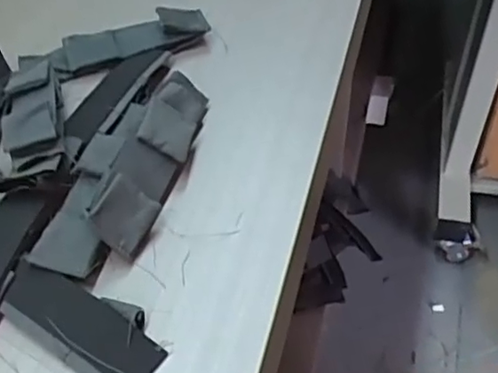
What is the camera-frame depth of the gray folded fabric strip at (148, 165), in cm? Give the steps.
Edges: (190, 82), (104, 243)
Actual size parallel to the image plane ≈ 14.9 cm
Size in the image = √((190 - 104)² + (243 - 82)²) = 183 px
Focal length ≈ 600 px
Depth = focal length · actual size / size in the image = 600 · 14.9 / 183 = 48.9 cm
